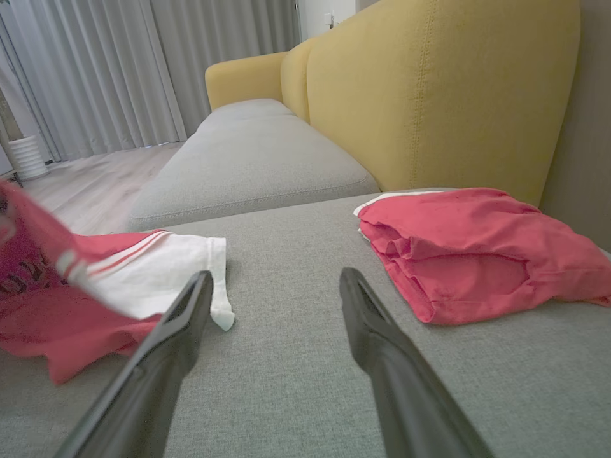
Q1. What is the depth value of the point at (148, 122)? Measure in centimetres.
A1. 335.0 cm

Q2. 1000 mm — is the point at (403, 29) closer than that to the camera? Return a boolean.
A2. true

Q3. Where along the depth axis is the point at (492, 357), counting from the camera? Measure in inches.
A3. 8.0 in

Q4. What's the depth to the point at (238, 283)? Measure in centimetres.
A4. 28.0 cm

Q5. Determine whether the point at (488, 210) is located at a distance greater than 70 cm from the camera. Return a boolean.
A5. false

